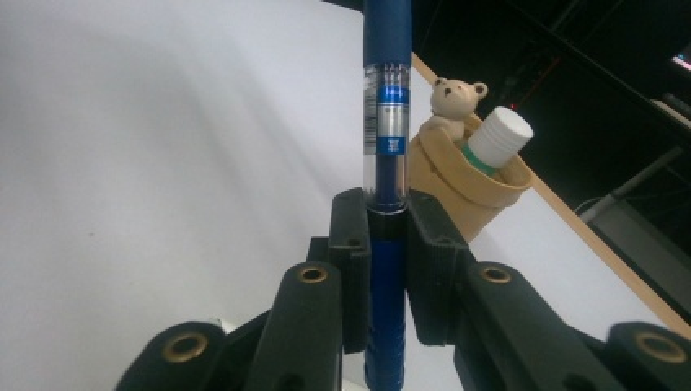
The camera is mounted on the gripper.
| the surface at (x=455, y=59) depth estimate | 142.1 cm |
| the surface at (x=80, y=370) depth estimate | 12.7 cm |
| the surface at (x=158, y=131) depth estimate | 22.3 cm |
